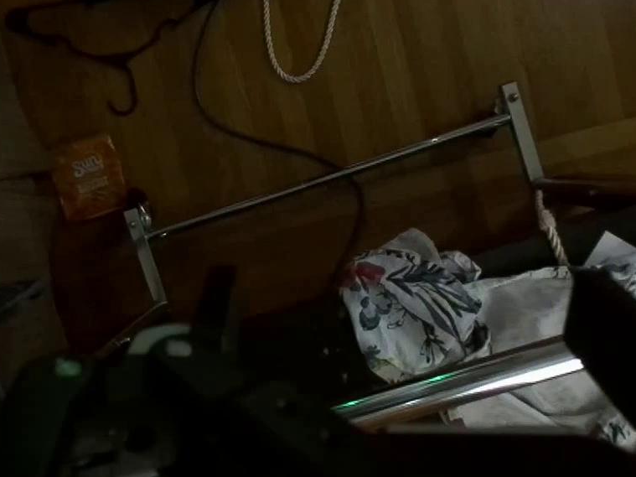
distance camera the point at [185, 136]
The camera is 116.2 cm from the point at [185, 136].

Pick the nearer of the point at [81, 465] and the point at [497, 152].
The nearer one is the point at [81, 465].

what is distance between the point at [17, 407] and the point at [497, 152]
115.3 cm

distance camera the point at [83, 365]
Close to 10.8 cm.

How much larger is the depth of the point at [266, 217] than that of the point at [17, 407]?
About 108.2 cm.

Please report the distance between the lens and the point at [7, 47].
About 114.0 cm.

